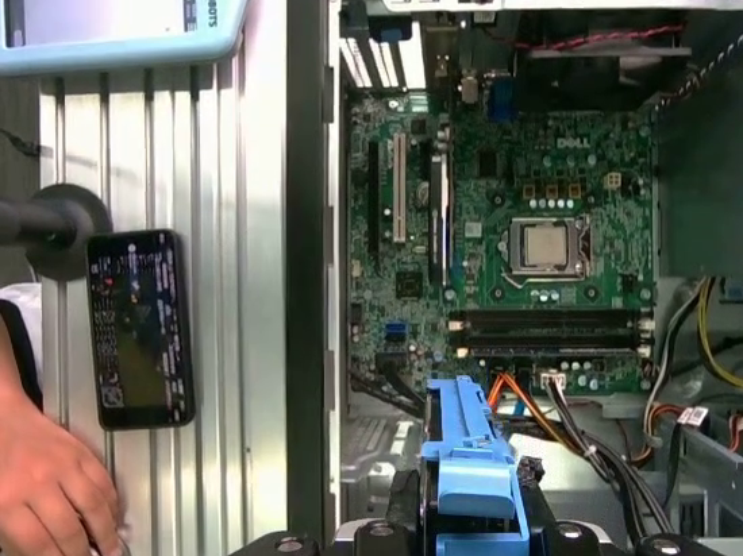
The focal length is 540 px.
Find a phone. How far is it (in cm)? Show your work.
Position in the image: (137, 277)
Endpoints: (132, 233), (148, 428)
Apparent span = √((148 − 132)² + (428 − 233)²) = 196 px
Physical span ≈ 16.4 cm
Depth = focal length × physical span ÷ apparent span = 540 × 16.4 ÷ 196 = 45.2 cm
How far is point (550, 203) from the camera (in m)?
0.422
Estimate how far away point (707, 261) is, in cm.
35.5
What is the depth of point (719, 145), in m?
0.338
